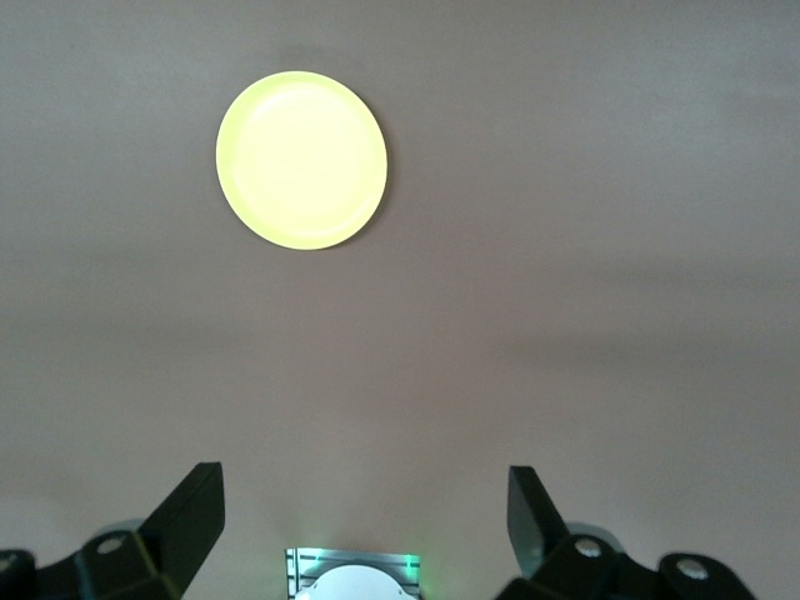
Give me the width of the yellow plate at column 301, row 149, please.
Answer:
approx. 186 mm
